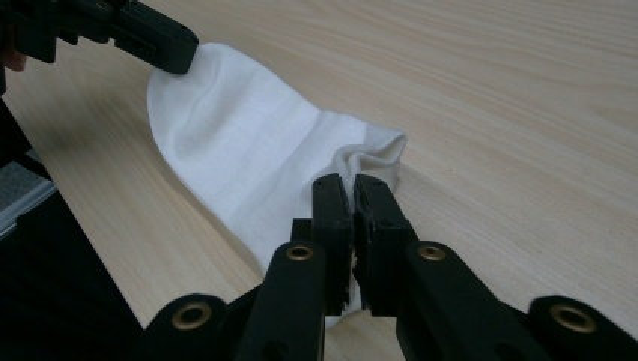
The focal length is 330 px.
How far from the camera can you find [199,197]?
0.19m

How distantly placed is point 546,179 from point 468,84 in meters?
0.08

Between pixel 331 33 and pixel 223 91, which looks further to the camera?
pixel 331 33

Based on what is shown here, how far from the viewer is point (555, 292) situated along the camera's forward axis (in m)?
0.14

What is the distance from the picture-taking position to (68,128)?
254 mm

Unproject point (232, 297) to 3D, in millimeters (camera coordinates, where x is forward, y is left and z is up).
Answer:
(158, 42, -57)

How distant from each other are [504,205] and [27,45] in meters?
0.25

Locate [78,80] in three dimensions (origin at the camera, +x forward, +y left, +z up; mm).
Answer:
(288, 213, 89)

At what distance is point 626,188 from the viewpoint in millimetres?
152

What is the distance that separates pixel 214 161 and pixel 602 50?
24.6 cm

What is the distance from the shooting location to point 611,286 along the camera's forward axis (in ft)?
0.43

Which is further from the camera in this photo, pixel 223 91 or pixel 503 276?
pixel 223 91

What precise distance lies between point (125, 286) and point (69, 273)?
5.12 inches

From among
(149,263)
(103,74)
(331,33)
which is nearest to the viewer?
(149,263)

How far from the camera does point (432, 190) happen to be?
170mm

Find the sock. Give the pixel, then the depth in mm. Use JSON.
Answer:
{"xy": [241, 143], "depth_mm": 192}

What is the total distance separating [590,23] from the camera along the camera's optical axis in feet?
0.70

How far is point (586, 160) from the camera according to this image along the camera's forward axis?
164mm
